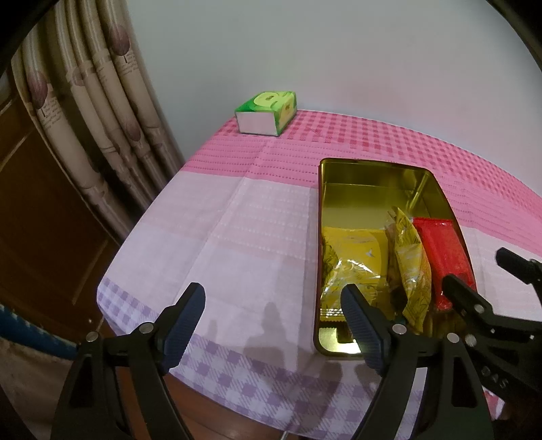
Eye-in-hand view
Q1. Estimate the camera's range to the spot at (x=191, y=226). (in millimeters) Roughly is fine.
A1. about 284 millimetres

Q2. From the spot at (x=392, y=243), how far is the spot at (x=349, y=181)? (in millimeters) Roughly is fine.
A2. about 144 millimetres

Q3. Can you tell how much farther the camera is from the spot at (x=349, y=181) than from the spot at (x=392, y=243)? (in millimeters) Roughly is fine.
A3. about 117 millimetres

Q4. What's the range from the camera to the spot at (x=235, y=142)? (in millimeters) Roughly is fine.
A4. about 410 millimetres

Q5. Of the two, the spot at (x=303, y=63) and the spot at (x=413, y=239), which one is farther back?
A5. the spot at (x=303, y=63)

